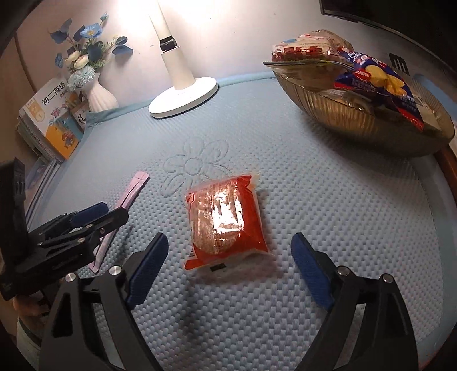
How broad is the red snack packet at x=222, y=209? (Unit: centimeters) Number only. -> 4.8
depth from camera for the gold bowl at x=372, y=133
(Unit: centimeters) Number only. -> 10.5
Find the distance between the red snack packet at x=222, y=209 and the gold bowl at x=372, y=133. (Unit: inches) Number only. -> 5.4
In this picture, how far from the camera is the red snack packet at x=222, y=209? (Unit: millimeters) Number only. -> 121
